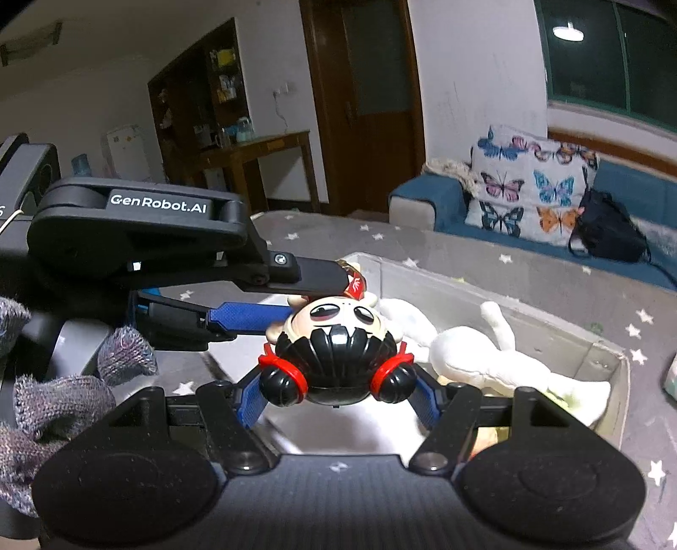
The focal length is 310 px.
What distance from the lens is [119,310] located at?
0.370ft

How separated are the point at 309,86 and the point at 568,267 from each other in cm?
233.6

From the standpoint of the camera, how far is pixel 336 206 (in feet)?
8.265

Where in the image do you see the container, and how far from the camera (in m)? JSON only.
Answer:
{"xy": [546, 337], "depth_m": 0.206}

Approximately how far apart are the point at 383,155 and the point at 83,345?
2.427 meters

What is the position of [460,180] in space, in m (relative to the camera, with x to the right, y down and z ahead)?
(0.579, -0.531, 1.342)

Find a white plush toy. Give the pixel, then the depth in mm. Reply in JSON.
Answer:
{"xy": [478, 359], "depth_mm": 218}

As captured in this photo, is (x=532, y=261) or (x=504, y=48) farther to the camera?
(x=504, y=48)

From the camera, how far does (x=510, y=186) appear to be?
1.244 meters

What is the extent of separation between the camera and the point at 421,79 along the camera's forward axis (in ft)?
5.167

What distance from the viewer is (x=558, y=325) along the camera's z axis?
0.653ft

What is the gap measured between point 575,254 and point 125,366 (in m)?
1.402

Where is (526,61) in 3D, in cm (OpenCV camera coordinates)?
(104.5, -128.0, 114.1)

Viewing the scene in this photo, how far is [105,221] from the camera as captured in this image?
0.251 ft

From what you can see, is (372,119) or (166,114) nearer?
(372,119)

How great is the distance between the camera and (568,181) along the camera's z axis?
108.7 centimetres

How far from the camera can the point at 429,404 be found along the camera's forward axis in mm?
99

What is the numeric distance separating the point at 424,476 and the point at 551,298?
378 mm

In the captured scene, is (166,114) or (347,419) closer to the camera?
(347,419)
